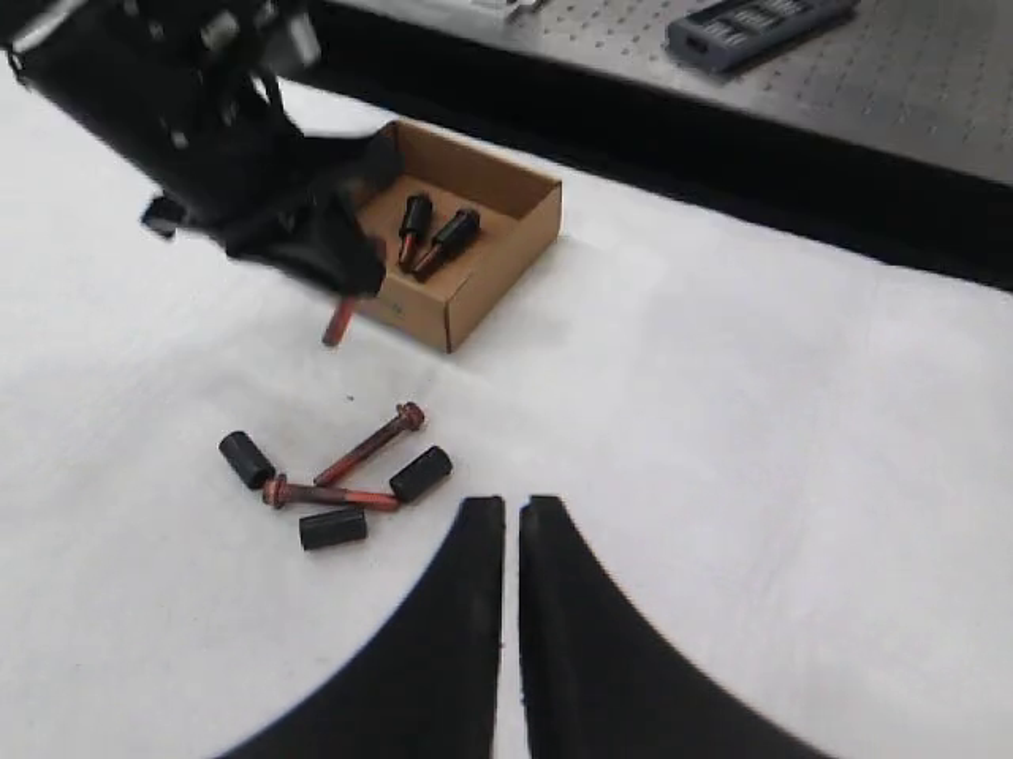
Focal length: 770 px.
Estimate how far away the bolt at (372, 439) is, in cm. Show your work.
Real size ≈ 7.0 cm
Edge pixels: (315, 478), (419, 409)
Size in pixels = √((419 − 315)² + (478 − 409)²) = 125 px
Distance = focal length × real size ÷ size in pixels = 770 × 7.0 ÷ 125 = 43.1 cm
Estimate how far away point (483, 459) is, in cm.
45.1
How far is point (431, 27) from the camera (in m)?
0.68
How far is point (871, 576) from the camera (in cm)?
40.6
